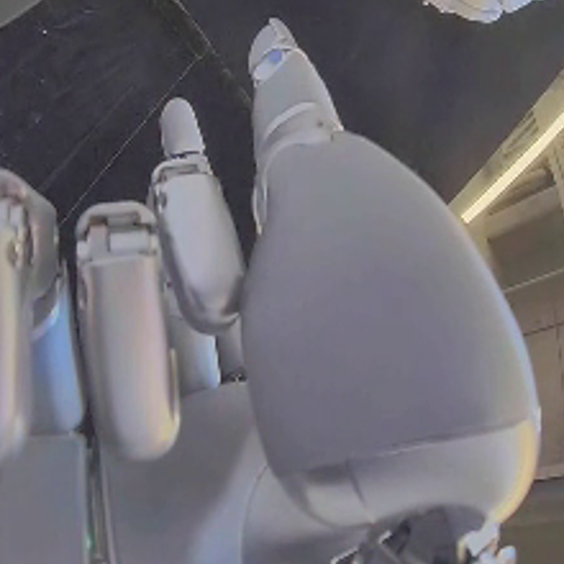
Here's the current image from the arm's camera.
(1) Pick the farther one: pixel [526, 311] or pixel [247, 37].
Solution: As for pixel [526, 311] and pixel [247, 37], the farther away is pixel [526, 311].
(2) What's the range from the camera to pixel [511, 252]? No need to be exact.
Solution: The camera depth at pixel [511, 252] is 2539 mm.
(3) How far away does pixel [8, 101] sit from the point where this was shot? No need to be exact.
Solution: Pixel [8, 101] lies at roughly 521 mm from the camera.
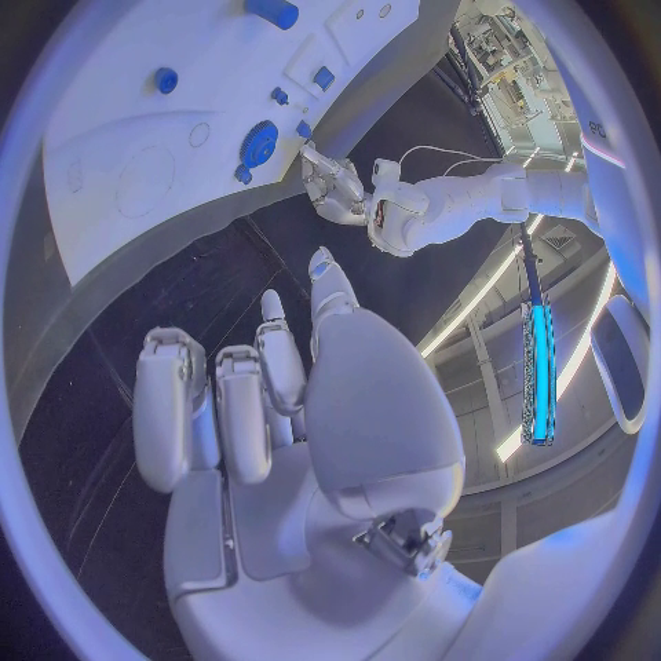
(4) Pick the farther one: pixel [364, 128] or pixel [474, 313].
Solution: As for pixel [364, 128] and pixel [474, 313], the farther away is pixel [474, 313].
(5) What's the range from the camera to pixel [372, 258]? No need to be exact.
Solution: The camera depth at pixel [372, 258] is 1052 mm.
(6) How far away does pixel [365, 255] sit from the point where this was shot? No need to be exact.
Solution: Pixel [365, 255] lies at roughly 1044 mm from the camera.
